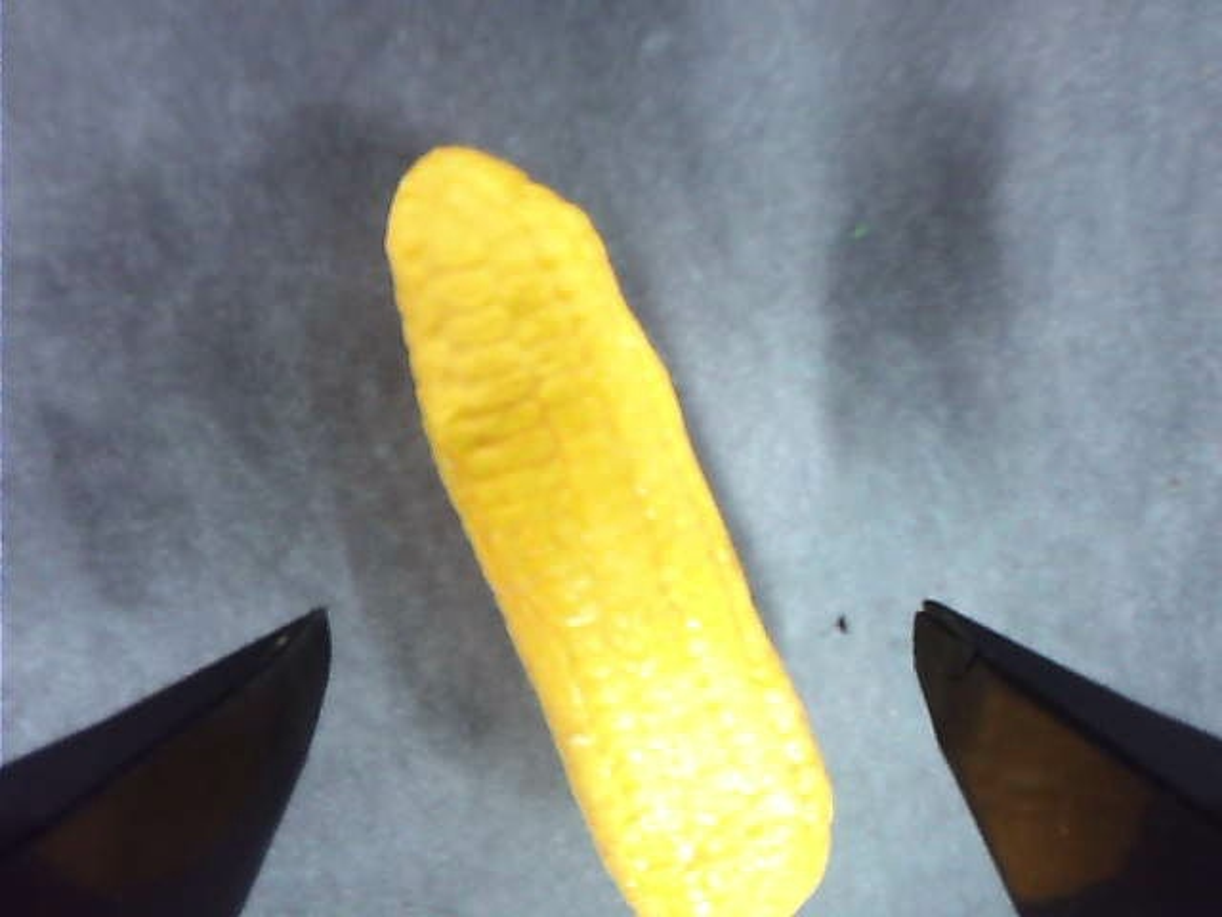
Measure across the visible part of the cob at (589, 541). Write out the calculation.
Real span ~ 3.8 cm
Opposite edges: (489, 582), (711, 493)
Apparent span = sqrt((711 - 489)**2 + (582 - 493)**2) = 239 px
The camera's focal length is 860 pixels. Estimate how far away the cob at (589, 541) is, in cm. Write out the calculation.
Depth = focal length * real span / apparent span = 860 * 3.8 / 239 = 13.7 cm
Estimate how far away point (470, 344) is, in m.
0.129
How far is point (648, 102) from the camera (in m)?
0.155
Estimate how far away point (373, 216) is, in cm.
15.3
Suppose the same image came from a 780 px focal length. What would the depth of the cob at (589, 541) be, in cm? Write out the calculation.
Depth = focal length * real span / apparent span = 780 * 3.8 / 239 = 12.4 cm
